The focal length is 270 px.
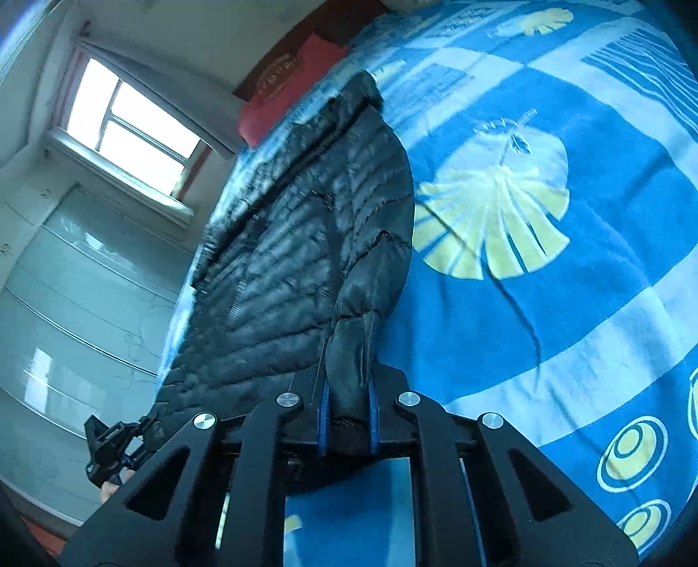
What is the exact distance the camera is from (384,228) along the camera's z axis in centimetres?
14.1

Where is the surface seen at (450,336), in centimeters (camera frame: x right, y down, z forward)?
(5.5, 3.0, 13.6)

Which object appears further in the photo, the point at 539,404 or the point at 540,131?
the point at 540,131

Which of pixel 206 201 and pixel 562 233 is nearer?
pixel 562 233

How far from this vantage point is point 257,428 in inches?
2.43

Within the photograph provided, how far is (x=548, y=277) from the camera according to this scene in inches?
4.31

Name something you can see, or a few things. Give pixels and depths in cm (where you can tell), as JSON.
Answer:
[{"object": "jacket", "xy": [283, 262], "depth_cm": 27.2}, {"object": "window", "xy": [131, 117]}, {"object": "red pillow", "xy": [283, 91], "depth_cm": 118.4}, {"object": "bedspread", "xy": [567, 326], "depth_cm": 9.3}]

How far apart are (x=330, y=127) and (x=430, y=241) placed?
279 millimetres

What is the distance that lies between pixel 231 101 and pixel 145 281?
169.1cm

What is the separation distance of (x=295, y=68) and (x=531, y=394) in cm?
165.4

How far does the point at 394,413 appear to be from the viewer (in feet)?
0.24

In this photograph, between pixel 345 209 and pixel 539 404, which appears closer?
pixel 539 404

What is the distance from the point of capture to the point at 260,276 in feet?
0.97

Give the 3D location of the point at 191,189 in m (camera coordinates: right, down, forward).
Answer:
(-1.401, -0.820, 1.986)

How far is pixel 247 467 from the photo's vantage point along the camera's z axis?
0.05 m

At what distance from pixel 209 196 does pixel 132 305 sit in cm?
118.3

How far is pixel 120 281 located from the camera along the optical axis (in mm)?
1702

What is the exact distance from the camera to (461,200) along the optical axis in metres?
0.17
